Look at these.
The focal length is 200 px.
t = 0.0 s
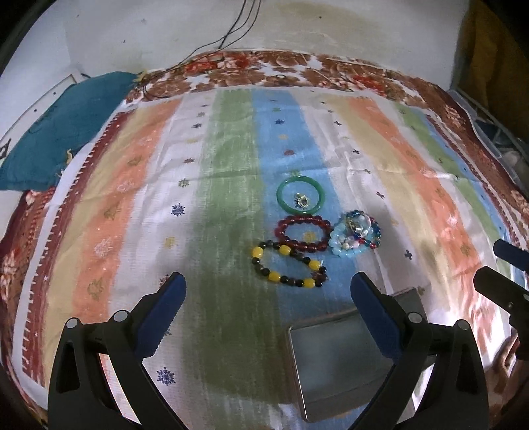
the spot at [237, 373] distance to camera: 16.4 centimetres
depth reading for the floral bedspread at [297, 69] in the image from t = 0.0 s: 63.3 centimetres
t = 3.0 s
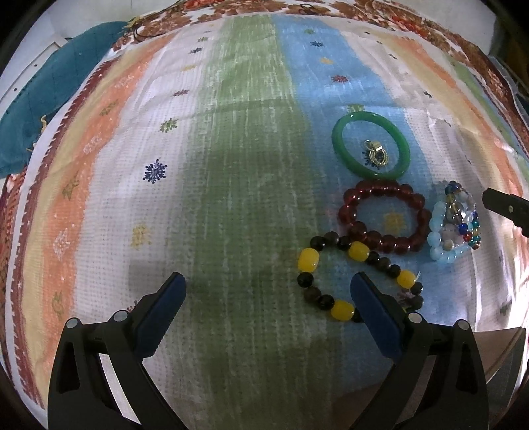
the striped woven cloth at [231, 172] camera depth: 14.9 centimetres
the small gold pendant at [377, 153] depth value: 15.2 centimetres
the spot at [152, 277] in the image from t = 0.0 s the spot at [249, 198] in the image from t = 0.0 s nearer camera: The spot at [152, 277] in the image from t = 0.0 s
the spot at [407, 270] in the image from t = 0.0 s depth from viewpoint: 23.1 centimetres
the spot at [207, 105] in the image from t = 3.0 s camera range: 17.8 centimetres
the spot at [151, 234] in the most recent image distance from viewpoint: 12.9 centimetres
